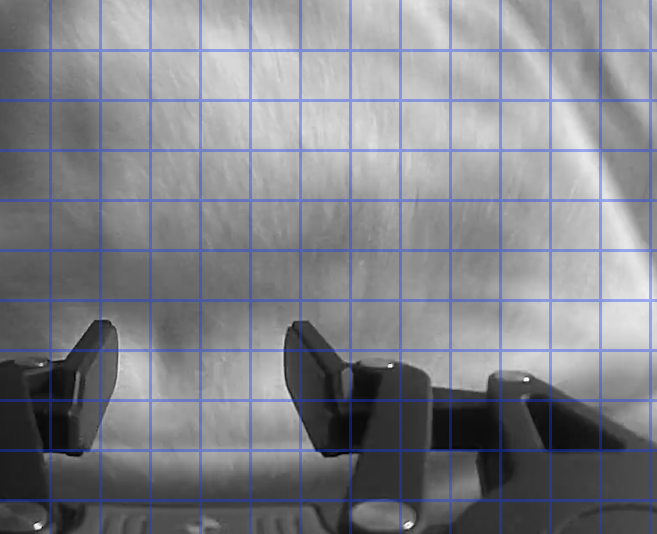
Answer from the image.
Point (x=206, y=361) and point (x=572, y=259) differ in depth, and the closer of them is point (x=206, y=361).
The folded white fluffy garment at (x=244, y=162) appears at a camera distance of 190 mm.
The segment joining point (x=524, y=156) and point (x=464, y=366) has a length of 99 mm.
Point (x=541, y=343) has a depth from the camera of 218 mm.
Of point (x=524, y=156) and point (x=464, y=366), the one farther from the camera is point (x=524, y=156).
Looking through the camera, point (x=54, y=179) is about 171 mm away.
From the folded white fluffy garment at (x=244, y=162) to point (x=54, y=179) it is 59 mm.
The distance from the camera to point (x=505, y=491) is 71 mm.
